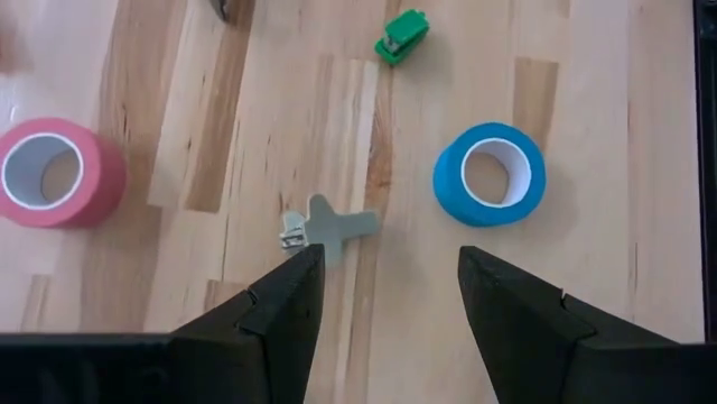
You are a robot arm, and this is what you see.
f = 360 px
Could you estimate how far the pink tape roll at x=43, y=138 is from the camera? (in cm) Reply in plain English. That's 20.1 centimetres.
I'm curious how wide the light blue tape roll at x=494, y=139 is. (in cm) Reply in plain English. About 6.5 centimetres across.
